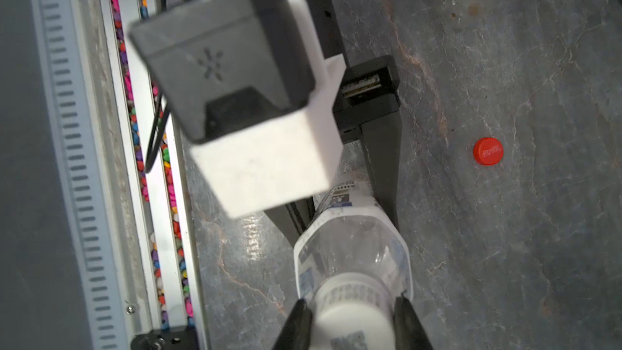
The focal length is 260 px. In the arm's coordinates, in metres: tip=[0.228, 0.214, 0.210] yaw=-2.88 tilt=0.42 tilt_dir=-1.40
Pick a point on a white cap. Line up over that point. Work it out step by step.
White cap: pixel (350, 347)
Spot straight below the gripper: (349, 316)
Gap right in the image ≈ -0.001 m
Gap up in the image ≈ -0.002 m
Image right, in the arm's axes = (cos(yaw), sin(yaw)) = (cos(-2.88), sin(-2.88)) = (-0.966, -0.259)
Image up, in the arm's axes = (-sin(yaw), cos(yaw)) = (0.259, -0.966)
Move = gap right × image right + gap up × image up = -0.001 × (-0.966, -0.259) + (-0.002) × (0.259, -0.966) = (0.000, 0.002) m
New position = tip + move = (0.228, 0.214) + (0.000, 0.002) = (0.228, 0.216) m
Length of the move = √(0.000² + 0.002²) = 0.002 m
Lined up to begin with (within 0.02 m)? 0.002 < 0.02, so yes
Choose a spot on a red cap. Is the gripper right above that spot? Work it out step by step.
Red cap: pixel (488, 151)
Spot straight below the gripper: (349, 316)
Gap right in the image ≈ 0.159 m
Gap up in the image ≈ 0.061 m
Image right, in the arm's axes = (cos(yaw), sin(yaw)) = (cos(-2.88), sin(-2.88)) = (-0.966, -0.259)
Image up, in the arm's axes = (-sin(yaw), cos(yaw)) = (0.259, -0.966)
Move = gap right × image right + gap up × image up = 0.159 × (-0.966, -0.259) + 0.061 × (0.259, -0.966) = (-0.138, -0.100) m
New position = tip + move = (0.228, 0.214) + (-0.138, -0.100) = (0.090, 0.114) m
Length of the move = √((-0.138)² + (-0.100)²) = 0.170 m
Lined up (within 0.02 m)? 0.170 ≥ 0.02, so no
